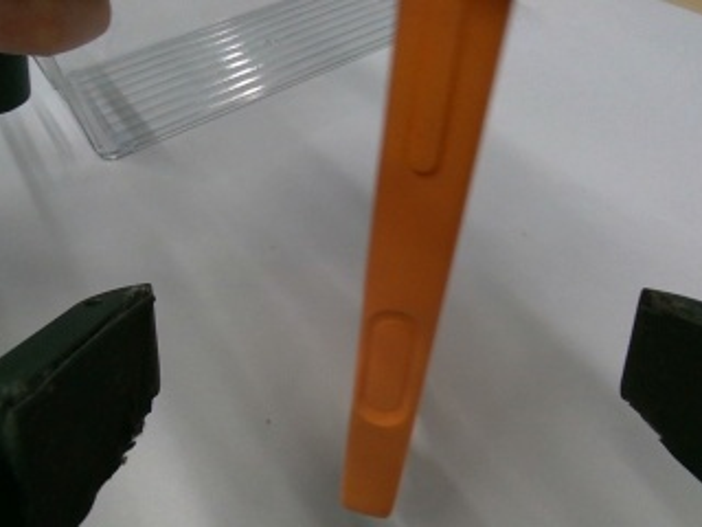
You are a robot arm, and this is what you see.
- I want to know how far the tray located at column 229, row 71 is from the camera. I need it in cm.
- around 28.8 centimeters
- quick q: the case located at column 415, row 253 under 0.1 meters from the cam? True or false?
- true
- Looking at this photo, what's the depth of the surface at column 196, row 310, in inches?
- around 7.2 inches
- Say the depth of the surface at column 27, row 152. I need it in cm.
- around 24.7 centimeters
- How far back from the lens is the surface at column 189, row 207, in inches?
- around 8.6 inches
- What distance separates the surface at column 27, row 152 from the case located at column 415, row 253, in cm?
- around 26.5 centimeters
